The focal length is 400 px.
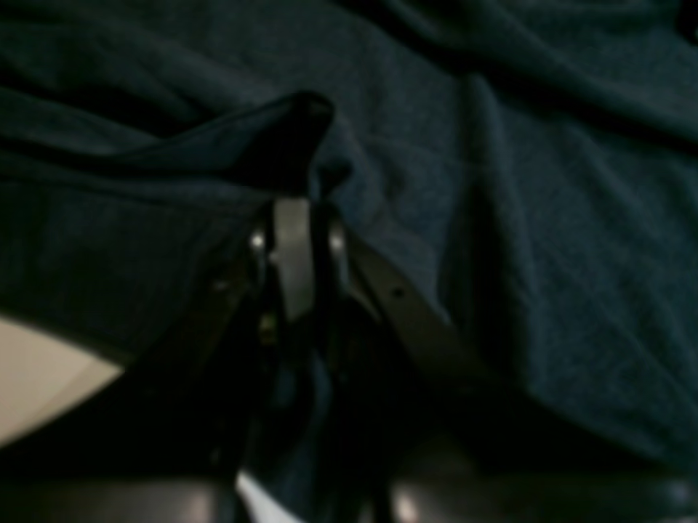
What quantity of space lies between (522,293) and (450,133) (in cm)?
6.2

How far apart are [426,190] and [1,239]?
0.441 feet

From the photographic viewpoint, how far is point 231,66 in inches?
5.59

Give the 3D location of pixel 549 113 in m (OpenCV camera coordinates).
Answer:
(0.076, -0.057, 0.161)

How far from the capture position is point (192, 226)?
11.8cm

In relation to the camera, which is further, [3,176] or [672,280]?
[672,280]

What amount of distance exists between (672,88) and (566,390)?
0.437 ft

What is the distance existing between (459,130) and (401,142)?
2.3cm

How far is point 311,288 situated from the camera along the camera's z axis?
10.1 centimetres

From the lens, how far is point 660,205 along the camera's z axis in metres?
0.163

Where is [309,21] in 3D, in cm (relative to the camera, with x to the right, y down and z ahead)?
(-1.6, -9.5, 15.6)

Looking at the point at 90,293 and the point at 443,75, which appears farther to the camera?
the point at 443,75

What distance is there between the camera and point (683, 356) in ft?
0.490

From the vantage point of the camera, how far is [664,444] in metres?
0.140

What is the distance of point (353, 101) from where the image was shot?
0.493ft

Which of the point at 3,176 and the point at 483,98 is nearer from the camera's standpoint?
the point at 3,176

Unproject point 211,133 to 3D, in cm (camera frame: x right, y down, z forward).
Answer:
(-4.2, -4.0, 12.0)

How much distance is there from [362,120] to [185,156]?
6.4 cm

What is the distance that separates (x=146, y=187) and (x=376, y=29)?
10.8 centimetres

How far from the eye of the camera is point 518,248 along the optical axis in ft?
0.453

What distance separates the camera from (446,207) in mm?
142
